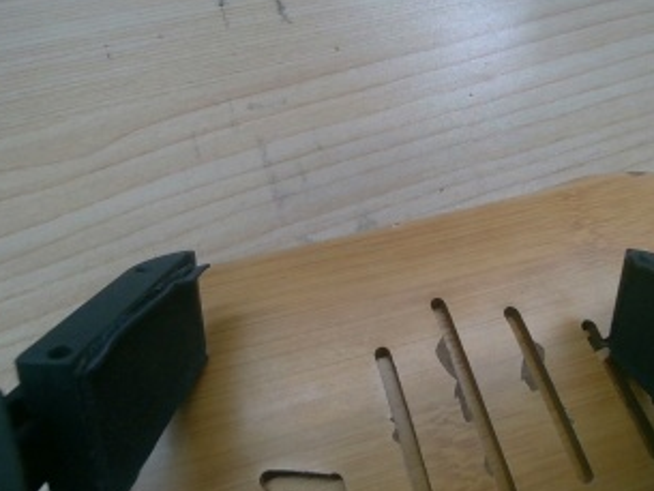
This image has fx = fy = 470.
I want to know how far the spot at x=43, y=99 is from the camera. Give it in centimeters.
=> About 15.8 cm.
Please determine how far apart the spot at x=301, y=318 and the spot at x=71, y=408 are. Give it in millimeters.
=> About 53 mm.
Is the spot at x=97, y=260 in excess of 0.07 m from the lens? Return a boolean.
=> True
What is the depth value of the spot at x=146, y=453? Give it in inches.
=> About 2.9 in.
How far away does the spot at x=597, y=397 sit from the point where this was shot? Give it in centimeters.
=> About 9.2 cm.
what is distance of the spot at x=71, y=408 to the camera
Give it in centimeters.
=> About 5.9 cm.
